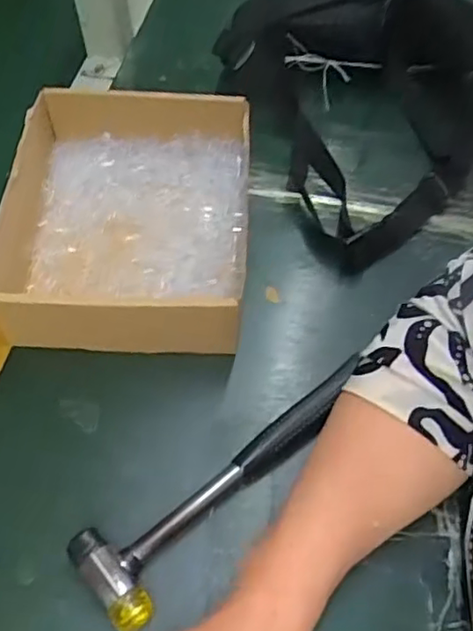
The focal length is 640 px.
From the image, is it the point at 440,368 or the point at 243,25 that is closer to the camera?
the point at 440,368

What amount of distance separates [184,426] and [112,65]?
38.2 cm

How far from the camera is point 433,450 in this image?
374mm

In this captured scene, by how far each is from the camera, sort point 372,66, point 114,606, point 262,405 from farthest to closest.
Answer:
point 372,66
point 262,405
point 114,606

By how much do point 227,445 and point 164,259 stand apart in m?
0.156

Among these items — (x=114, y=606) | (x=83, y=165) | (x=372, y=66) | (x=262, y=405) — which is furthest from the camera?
(x=372, y=66)

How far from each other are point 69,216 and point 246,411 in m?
0.221

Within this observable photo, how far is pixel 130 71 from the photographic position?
62.7 centimetres

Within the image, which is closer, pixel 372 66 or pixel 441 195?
pixel 441 195

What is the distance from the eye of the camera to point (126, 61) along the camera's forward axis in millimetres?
617

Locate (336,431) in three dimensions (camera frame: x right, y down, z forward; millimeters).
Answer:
(62, 72, 398)

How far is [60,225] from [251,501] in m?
0.269

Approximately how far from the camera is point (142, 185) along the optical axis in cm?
54.0

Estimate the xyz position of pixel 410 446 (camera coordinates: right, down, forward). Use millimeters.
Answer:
(101, 76, 372)

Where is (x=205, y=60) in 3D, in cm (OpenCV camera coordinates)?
(-3.0, -24.4, 60.3)

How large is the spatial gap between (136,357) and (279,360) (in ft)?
0.346

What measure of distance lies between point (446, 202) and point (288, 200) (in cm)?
13.8

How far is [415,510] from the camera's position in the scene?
0.383 metres

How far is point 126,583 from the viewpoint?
36.8 centimetres

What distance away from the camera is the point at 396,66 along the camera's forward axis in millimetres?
613

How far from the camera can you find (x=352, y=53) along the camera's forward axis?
23.77 inches

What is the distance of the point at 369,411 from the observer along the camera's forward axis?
387 mm

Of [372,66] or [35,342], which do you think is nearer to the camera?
[35,342]
